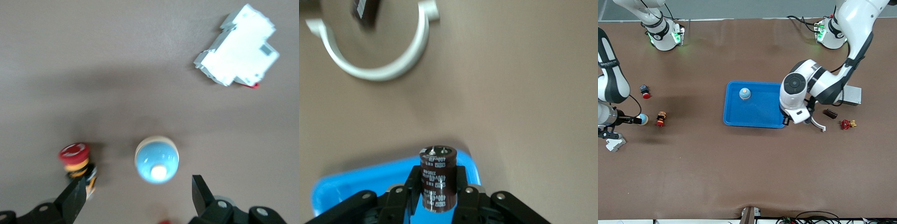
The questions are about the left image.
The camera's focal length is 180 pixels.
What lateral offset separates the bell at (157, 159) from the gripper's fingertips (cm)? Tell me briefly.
Around 1.9 centimeters to the right.
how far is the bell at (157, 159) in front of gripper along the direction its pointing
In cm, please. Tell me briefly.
About 6.3 centimeters.
